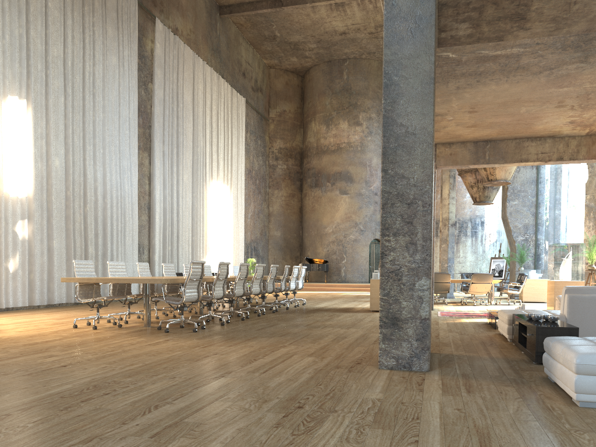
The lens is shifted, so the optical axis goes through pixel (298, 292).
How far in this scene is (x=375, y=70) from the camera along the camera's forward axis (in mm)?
25727

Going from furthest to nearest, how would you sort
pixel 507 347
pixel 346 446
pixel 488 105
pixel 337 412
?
pixel 488 105 > pixel 507 347 > pixel 337 412 > pixel 346 446

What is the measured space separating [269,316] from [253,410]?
680cm

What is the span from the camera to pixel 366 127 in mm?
25719

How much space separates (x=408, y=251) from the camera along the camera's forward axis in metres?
4.51

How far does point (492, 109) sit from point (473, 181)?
11.3 metres

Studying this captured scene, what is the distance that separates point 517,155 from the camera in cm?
1132

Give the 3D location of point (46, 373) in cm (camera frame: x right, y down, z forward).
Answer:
(-209, 68, 427)

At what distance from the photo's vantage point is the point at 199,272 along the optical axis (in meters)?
7.51

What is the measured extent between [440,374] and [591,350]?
126 cm

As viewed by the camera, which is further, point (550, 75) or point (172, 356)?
point (550, 75)

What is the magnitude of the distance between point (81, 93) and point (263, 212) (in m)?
14.3

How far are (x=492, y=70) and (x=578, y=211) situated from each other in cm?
2531

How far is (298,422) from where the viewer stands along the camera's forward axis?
295 cm

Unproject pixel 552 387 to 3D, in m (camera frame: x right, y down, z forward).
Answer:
(1.94, 0.73, 3.90)

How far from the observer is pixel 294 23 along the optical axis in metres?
22.0

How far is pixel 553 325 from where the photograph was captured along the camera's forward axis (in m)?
5.01

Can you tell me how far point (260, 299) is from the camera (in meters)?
16.1

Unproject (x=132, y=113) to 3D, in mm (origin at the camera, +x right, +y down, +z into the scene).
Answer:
(-4718, -5132, 14627)

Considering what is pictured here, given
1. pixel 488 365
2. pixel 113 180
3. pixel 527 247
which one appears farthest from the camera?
pixel 527 247

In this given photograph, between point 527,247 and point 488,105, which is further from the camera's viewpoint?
point 527,247

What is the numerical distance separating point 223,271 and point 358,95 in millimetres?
20167

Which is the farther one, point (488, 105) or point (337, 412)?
point (488, 105)
